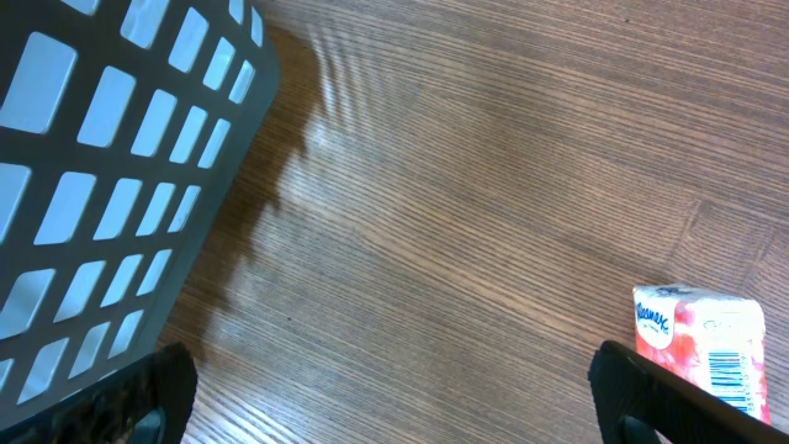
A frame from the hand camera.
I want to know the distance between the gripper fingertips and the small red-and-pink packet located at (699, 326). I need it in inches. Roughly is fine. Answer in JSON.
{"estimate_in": 6}
